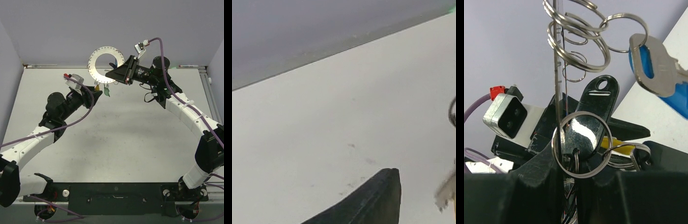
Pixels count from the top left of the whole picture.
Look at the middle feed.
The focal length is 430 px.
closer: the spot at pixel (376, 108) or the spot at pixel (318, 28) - the spot at pixel (376, 108)
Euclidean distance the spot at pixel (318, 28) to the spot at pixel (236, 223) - 31.6 centimeters
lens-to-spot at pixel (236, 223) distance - 44.8 centimeters
